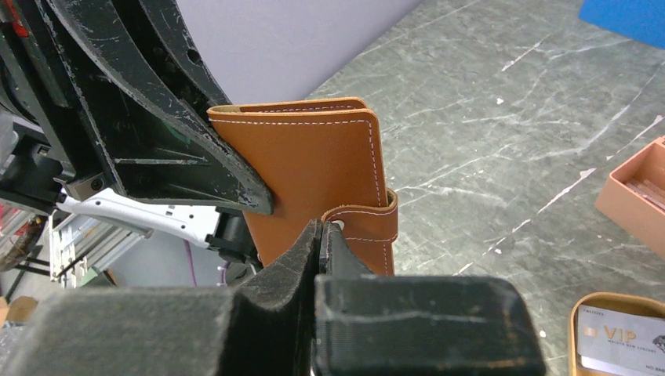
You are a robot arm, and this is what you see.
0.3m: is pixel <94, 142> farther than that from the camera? no
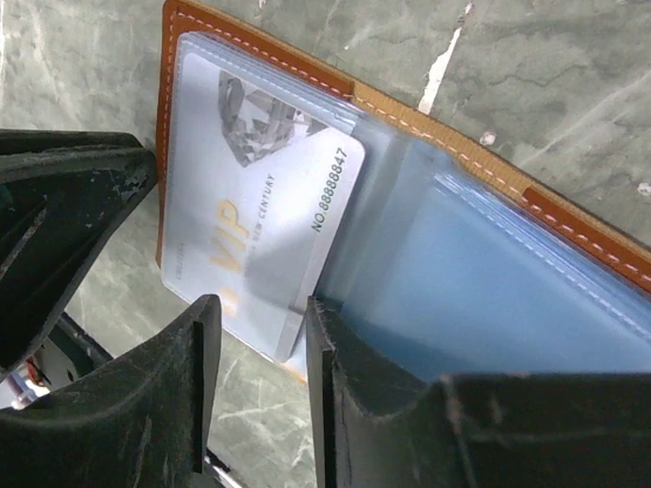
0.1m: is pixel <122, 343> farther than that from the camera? yes
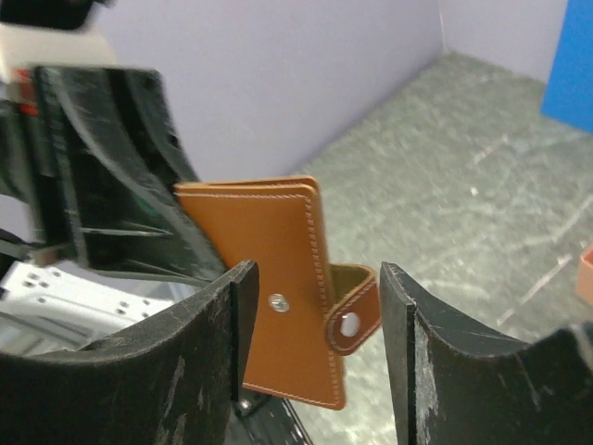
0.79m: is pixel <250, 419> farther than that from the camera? no
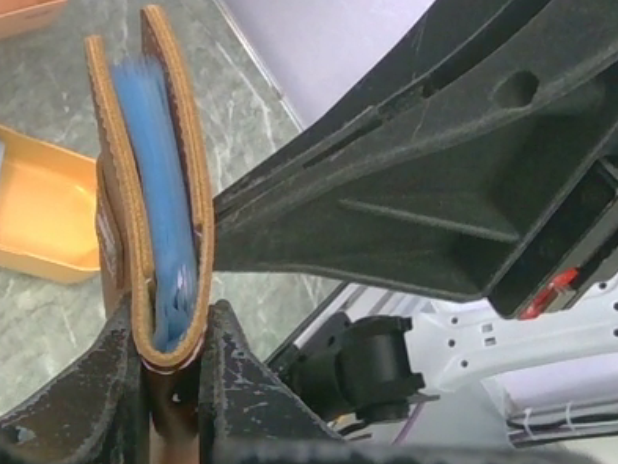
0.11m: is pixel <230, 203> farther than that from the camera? yes
